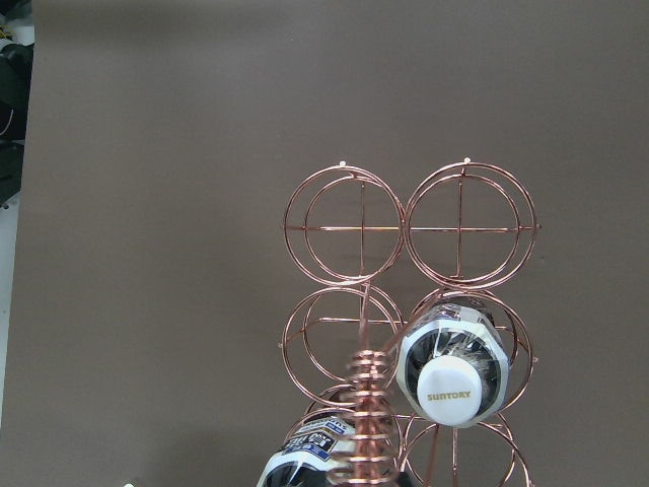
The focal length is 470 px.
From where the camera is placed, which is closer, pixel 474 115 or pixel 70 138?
pixel 474 115

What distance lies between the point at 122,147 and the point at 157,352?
0.223 meters

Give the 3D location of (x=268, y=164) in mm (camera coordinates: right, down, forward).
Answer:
(-60, -85, 495)

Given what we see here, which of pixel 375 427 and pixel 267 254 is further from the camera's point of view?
pixel 267 254

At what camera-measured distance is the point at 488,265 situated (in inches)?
18.69

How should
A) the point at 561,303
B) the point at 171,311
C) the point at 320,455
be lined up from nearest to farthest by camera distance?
1. the point at 320,455
2. the point at 561,303
3. the point at 171,311

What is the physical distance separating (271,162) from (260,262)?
105 millimetres

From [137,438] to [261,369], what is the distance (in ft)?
0.505

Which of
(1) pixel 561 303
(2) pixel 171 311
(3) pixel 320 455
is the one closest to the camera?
(3) pixel 320 455

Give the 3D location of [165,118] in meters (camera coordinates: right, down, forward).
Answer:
(-0.170, -0.137, 0.504)

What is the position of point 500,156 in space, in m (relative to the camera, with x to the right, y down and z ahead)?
(0.177, -0.090, 0.476)

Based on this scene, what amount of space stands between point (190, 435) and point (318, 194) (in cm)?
28.8

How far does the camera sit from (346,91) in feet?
1.605

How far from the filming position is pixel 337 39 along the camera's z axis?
491 mm

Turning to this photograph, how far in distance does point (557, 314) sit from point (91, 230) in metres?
0.491

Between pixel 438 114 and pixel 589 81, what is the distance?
0.498 feet

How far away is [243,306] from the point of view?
19.49 inches

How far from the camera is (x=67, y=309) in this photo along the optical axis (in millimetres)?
511

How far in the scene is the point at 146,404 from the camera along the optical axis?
0.502 m

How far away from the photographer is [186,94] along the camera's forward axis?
503 mm

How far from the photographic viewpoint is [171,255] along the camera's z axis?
1.647 feet

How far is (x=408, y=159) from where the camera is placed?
48.3 centimetres

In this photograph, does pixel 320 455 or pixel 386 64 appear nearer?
pixel 320 455
